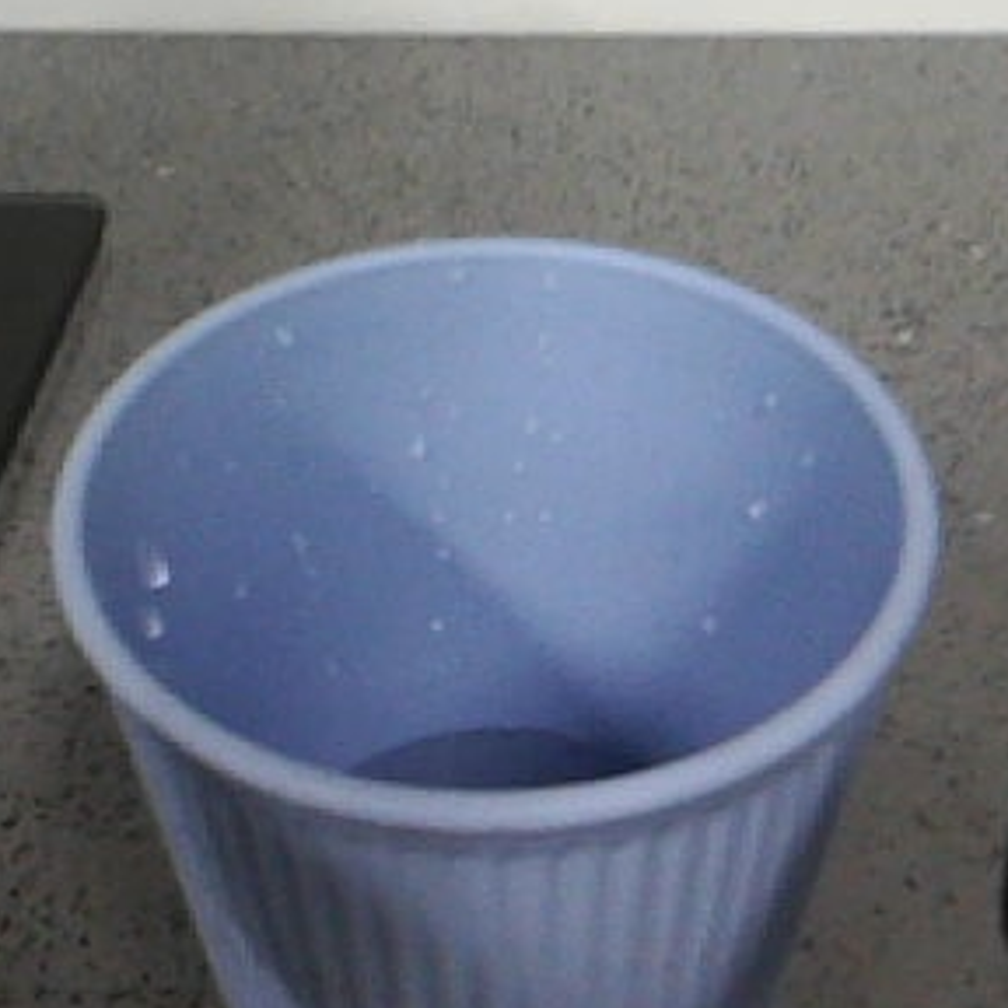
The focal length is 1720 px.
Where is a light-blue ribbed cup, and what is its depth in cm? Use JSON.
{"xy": [498, 621], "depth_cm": 22.8}
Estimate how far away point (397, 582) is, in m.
0.22
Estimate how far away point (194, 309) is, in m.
0.38
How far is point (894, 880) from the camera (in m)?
0.27
